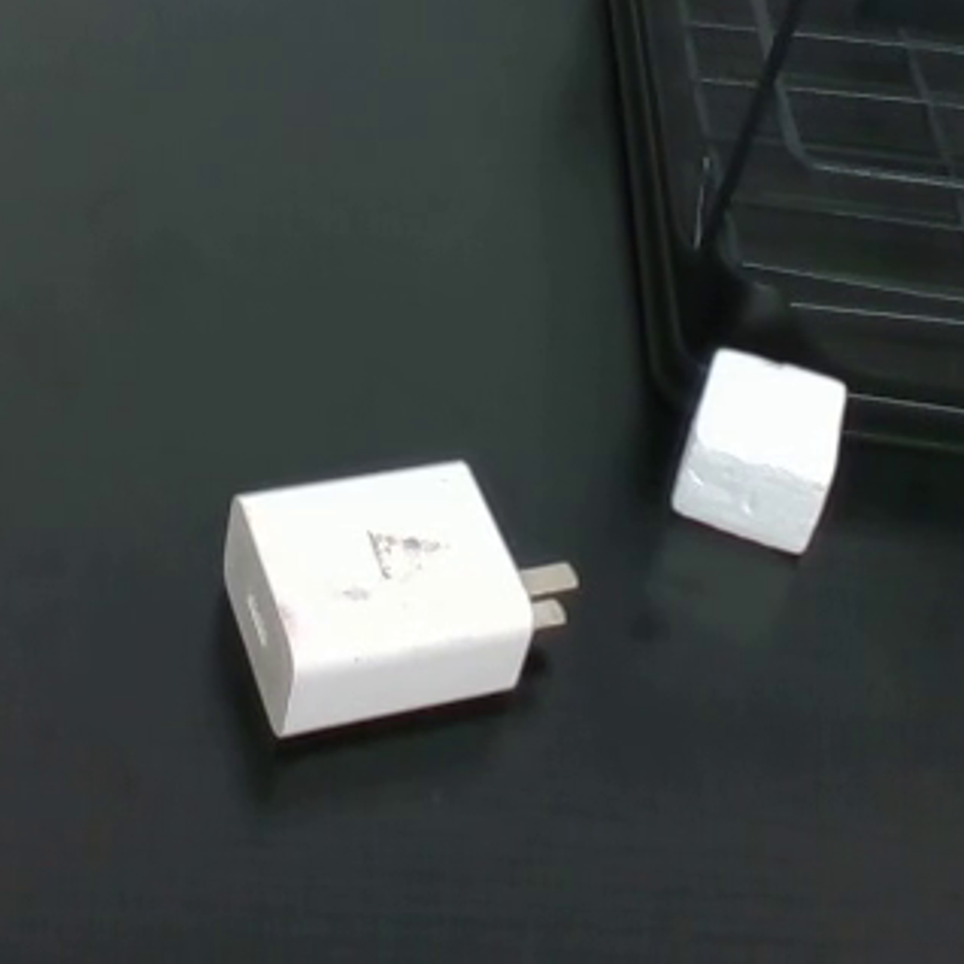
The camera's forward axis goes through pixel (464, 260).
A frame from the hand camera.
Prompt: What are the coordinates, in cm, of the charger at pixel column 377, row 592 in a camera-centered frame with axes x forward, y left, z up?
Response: (37.9, 1.8, -6.9)

